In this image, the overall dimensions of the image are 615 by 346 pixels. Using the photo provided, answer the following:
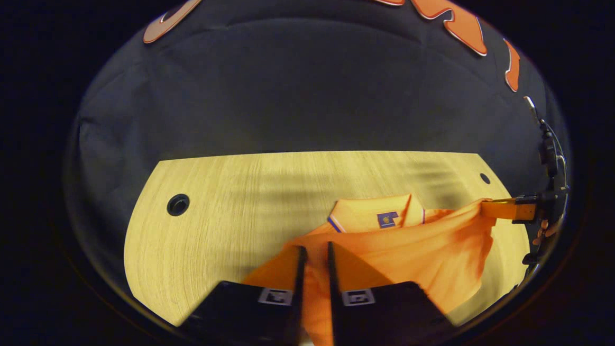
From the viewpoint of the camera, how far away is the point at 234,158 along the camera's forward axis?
38.2 centimetres

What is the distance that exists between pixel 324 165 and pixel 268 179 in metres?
0.124

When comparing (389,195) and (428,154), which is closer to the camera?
(389,195)

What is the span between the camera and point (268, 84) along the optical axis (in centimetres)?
25.0

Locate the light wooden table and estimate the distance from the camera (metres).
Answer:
[217, 218], 0.261 metres

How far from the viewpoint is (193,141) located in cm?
33.2

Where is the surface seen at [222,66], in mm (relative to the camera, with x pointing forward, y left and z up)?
(206, 148, 204)

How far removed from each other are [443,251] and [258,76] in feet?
1.442

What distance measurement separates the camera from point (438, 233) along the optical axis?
0.187m

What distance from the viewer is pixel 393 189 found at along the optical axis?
0.317 meters

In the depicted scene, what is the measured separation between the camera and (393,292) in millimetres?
57

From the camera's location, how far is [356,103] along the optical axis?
0.947 ft

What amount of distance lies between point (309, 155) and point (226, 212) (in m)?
0.230

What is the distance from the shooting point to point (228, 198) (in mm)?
296

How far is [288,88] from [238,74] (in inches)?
3.78

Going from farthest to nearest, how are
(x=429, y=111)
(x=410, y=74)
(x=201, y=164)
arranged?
(x=201, y=164)
(x=429, y=111)
(x=410, y=74)

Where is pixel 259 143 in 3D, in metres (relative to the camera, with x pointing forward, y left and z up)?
(0.361, 0.108, 0.074)

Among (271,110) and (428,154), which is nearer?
(271,110)
